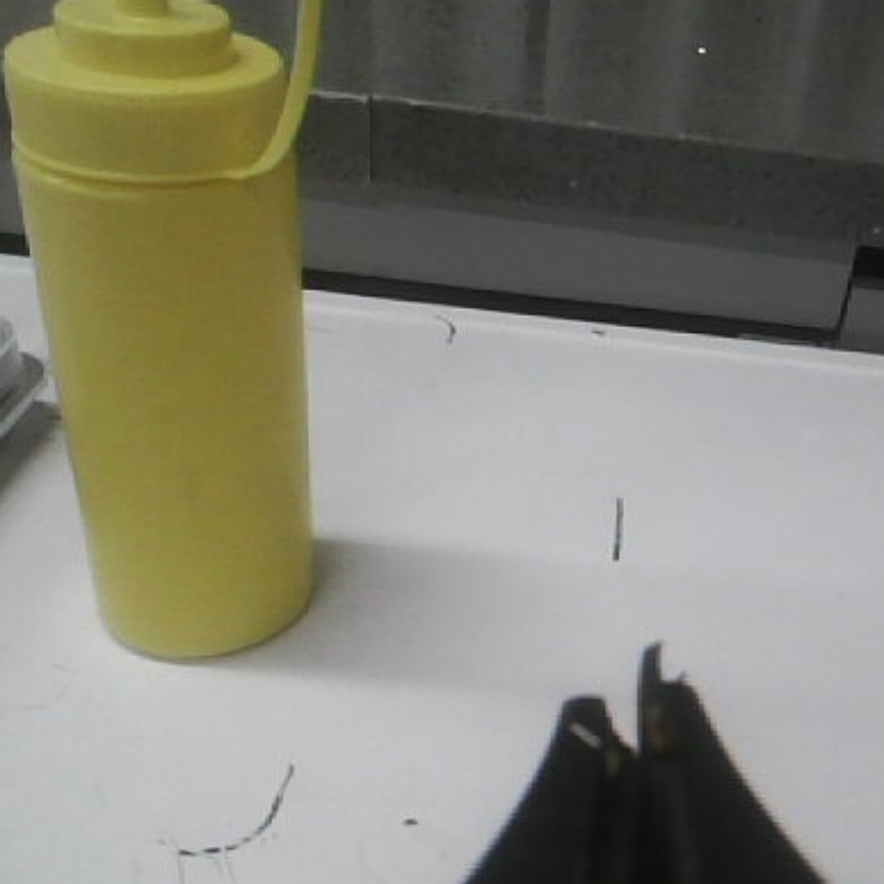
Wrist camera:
### Are the gripper and the bottle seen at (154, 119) aligned to within 5 centimetres? True or false?
false

### How far in the gripper's pointing direction does the bottle lie beyond the fingertips (centimetres)? Reply in plain English.
Still 15.0 centimetres.

